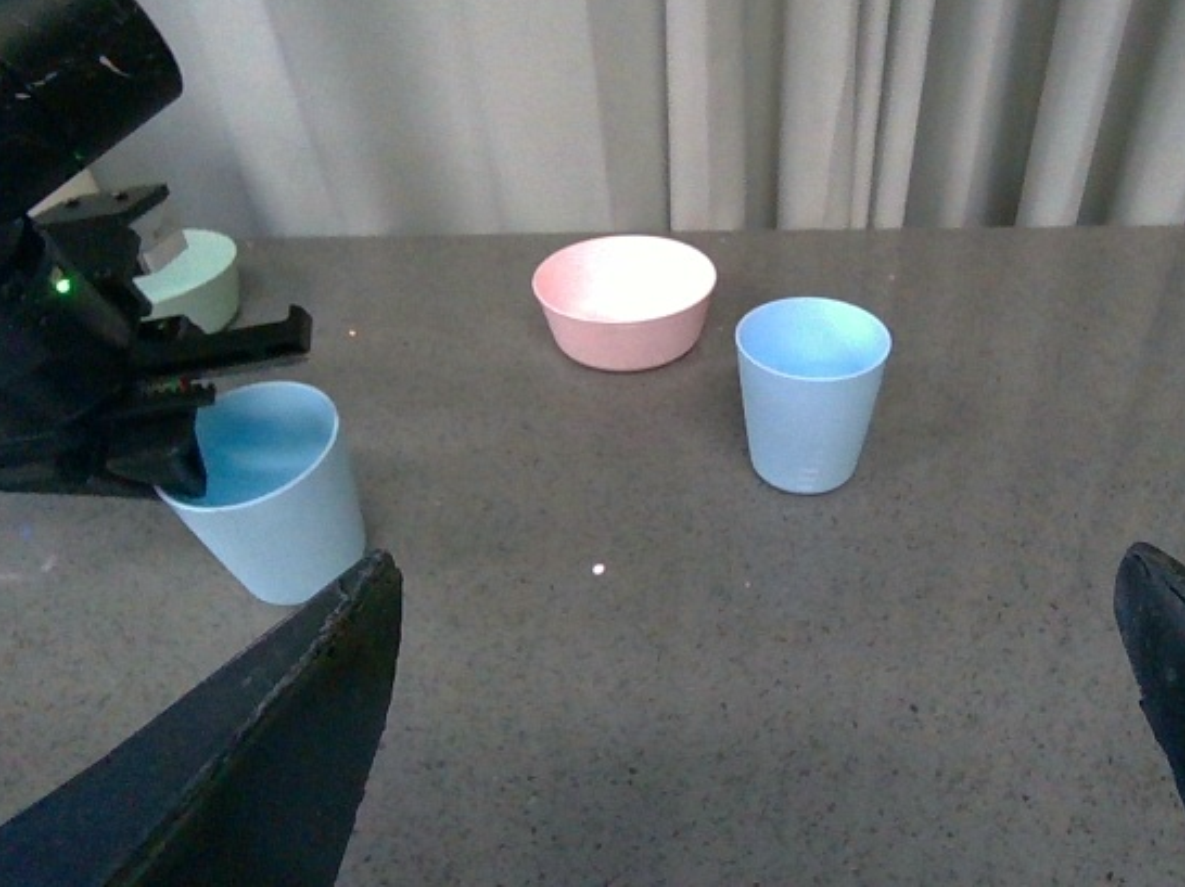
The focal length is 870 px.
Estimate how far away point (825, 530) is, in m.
0.434
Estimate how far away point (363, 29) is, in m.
0.666
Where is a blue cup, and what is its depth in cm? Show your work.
Pixel: (810, 354)
Endpoints: (813, 298), (813, 493)
Apparent size = 493 − 298 = 195 px
Physical size ≈ 10.4 cm
Depth = focal length × physical size / apparent size = 870 × 10.4 / 195 = 46.4 cm
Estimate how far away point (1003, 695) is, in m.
0.352
